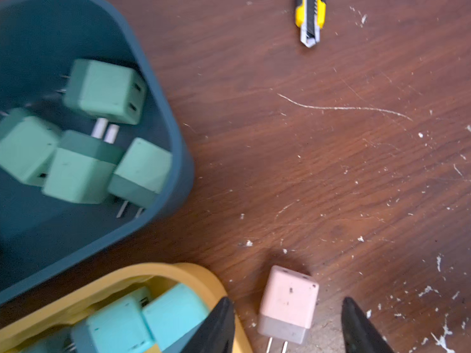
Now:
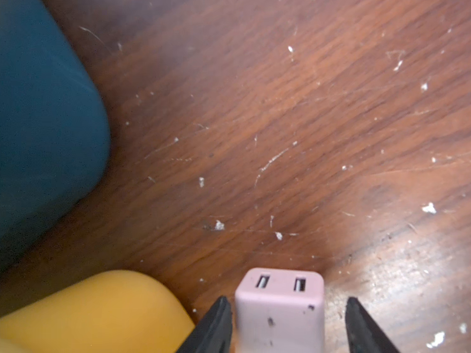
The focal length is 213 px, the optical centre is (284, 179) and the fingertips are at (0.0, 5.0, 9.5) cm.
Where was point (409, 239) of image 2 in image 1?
[352, 255]
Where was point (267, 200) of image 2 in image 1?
[280, 229]
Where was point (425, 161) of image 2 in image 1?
[357, 215]
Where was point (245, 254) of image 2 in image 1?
[263, 262]
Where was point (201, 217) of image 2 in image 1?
[238, 237]
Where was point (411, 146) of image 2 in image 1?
[352, 208]
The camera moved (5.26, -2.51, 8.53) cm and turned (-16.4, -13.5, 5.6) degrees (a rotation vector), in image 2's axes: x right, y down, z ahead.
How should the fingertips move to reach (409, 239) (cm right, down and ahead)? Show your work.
Same point in image 1: (352, 255)
Lens distortion: small, but non-square pixels can throw off triangulation
Depth ≈ 10.1 cm
Right of the camera ≈ 5.9 cm
Down from the camera ≈ 2.6 cm
From the fingertips = (right, down, depth) - fingertips = (5.9, 2.6, 10.1) - (0.0, 5.0, 9.5) = (5.9, -2.4, 0.6) cm
If I closed now, would that point be between the fingertips? no
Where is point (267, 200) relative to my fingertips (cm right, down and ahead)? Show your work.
Same point in image 1: (280, 229)
Lens distortion: small
With the camera's turn undone = (280, 229) rotated by (16.4, 13.5, -5.6) degrees = (333, 165)
Disparity in x = 333 - 267 = 66 px
Pixels from centre = 333 - 284 = 49 px
Depth = (focal length * move right - pixels from centre * move ahead) / disparity = (213 * 5.26 - 49 * 8.53) / 66 = (1120.38 - 417.97) / 66 = 702.41 / 66 = 10.6 cm
Right of the camera ≈ -0.8 cm
Down from the camera ≈ 0.9 cm
From the fingertips = (right, down, depth) - fingertips = (-0.8, 0.9, 10.6) - (0.0, 5.0, 9.5) = (-0.8, -4.1, 1.1) cm
If I closed now, would that point be between the fingertips? no
